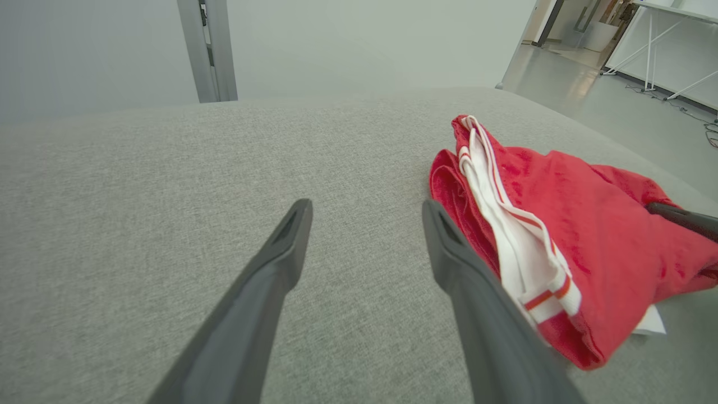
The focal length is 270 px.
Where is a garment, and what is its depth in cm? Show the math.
Pixel: (604, 258)
Endpoints: (455, 119), (647, 307)
Apparent size = √((647 - 455)² + (307 - 119)²) = 269 px
True size ≈ 16.5 cm
Depth = focal length · true size / apparent size = 270 · 16.5 / 269 = 16.6 cm
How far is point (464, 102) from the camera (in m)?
0.418
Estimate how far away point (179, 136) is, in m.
0.235
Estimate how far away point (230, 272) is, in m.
0.143
